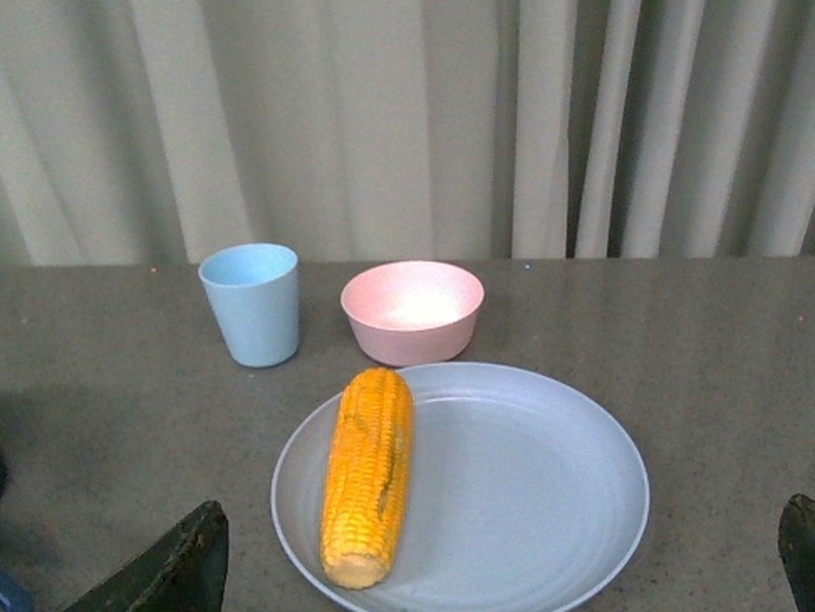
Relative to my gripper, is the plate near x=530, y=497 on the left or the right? right
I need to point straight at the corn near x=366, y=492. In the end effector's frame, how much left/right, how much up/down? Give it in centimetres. 5.2 cm to the left, then 17.2 cm down
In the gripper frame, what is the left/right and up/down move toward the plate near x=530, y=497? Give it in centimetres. 4.3 cm to the right, then 20.8 cm down
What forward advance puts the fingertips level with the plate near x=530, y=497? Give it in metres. about 0.243 m
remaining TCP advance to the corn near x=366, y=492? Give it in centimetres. about 20.6 cm
